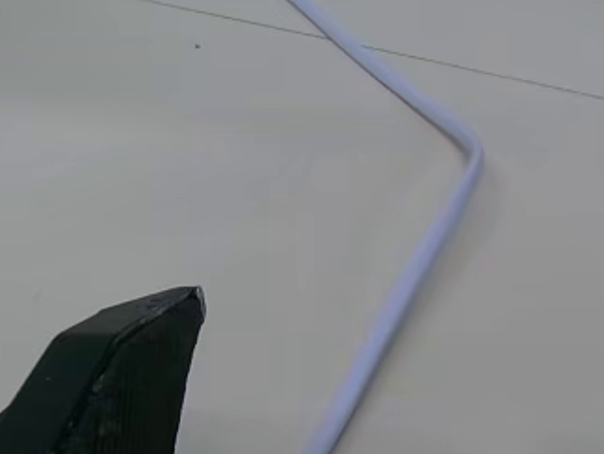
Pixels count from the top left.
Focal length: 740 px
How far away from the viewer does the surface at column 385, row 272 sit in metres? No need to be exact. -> Roughly 0.18 m.
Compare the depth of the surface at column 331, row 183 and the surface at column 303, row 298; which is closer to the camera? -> The surface at column 303, row 298 is nearer the lens.
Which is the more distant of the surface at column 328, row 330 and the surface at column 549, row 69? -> The surface at column 549, row 69 is deeper.
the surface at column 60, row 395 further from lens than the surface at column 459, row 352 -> No
